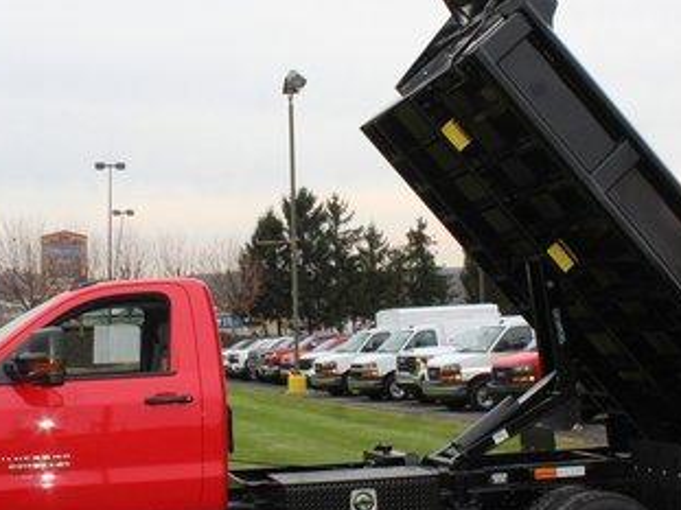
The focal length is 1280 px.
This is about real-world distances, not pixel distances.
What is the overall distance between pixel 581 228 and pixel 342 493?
6.44 ft

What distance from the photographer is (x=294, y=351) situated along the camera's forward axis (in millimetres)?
35893

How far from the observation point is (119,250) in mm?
62270

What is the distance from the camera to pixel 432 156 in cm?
769

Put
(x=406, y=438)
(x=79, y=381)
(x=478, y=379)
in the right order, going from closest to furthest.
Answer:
(x=79, y=381) → (x=406, y=438) → (x=478, y=379)

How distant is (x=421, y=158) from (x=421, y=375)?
19288mm

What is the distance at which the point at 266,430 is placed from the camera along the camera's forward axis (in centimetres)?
2031

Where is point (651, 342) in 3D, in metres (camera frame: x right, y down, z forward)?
(1.81, 0.51, 7.54)

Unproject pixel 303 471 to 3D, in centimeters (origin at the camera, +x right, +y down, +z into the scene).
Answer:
(-23, 133, 783)

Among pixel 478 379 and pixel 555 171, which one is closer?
pixel 555 171

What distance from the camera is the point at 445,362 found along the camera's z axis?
25.2 m

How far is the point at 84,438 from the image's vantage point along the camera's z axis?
21.7 ft

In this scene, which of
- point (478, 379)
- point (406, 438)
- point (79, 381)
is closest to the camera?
point (79, 381)

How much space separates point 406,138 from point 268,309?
2654 inches

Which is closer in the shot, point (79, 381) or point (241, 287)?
point (79, 381)

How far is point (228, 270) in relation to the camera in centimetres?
7823

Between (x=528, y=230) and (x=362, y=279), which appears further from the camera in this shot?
(x=362, y=279)

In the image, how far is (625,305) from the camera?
741cm

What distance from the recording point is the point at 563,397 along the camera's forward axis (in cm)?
817

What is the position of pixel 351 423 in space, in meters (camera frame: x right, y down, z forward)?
(0.18, 2.88, 21.88)

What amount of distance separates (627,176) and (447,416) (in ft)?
55.7

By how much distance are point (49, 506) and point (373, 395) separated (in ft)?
78.2

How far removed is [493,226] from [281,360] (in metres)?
32.5
